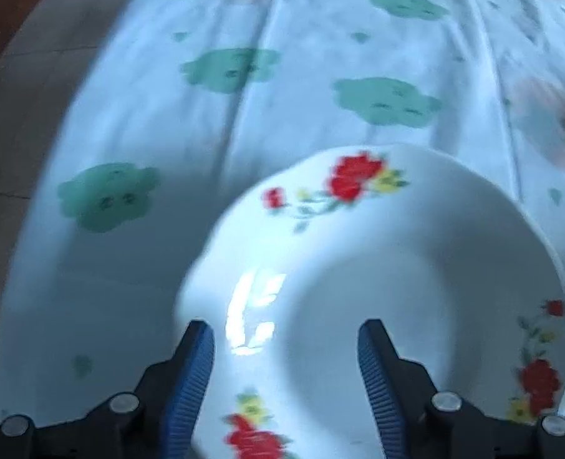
the surface at 22,22 vs the floral plate located at 376,307 nearer camera: the floral plate located at 376,307
the surface at 239,101 observed depth: 0.232m
estimated depth of the surface at 343,348: 0.170m
sensor-to-surface at 461,271 distance: 0.172m
the surface at 150,449 to the floral plate located at 376,307 dist: 0.132m
the surface at 22,22 / the surface at 149,44 distance: 2.034m
the surface at 563,148 to the surface at 150,449 depth separation: 0.159m
the surface at 149,44 distance to camera: 0.254m
